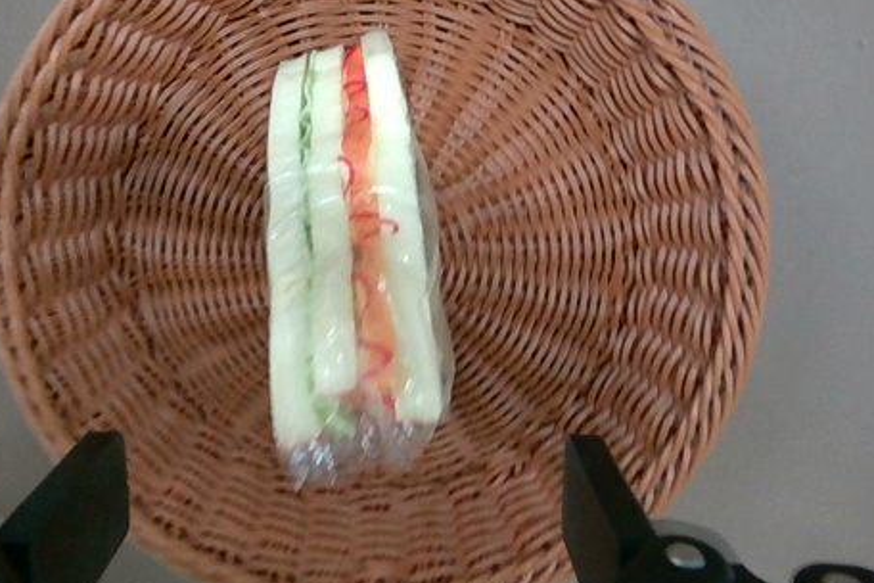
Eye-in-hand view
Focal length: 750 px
end effector approach distance the sandwich at 359,254:
6.7 cm.
Gripper-view vertical move to the sandwich at 359,254:
Up.
